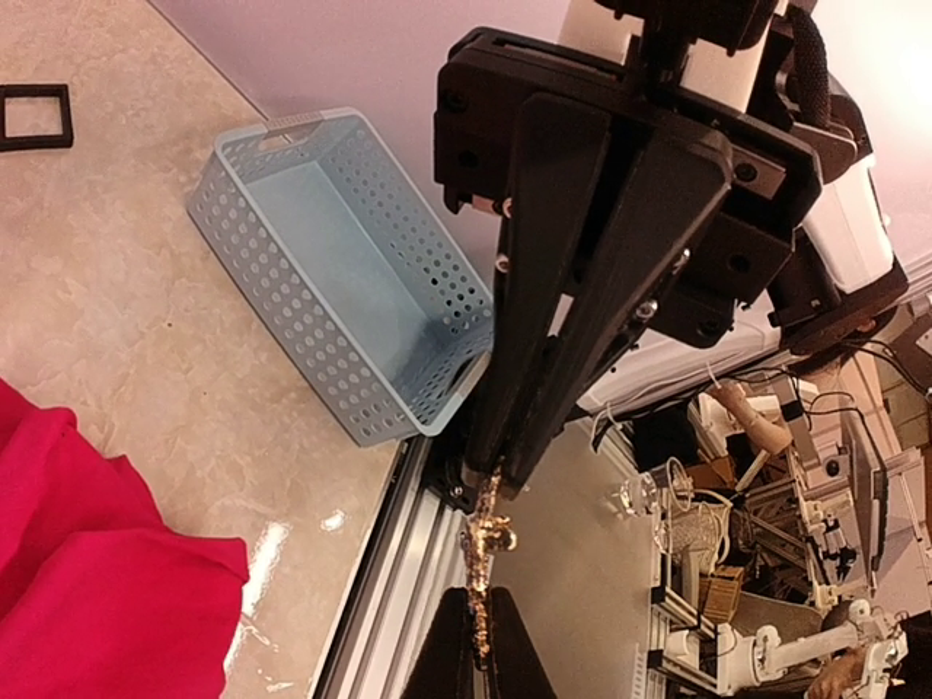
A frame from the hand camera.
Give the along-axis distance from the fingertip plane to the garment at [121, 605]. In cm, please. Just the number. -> 5.6
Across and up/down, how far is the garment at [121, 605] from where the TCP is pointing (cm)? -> left 17.0, then down 11.0
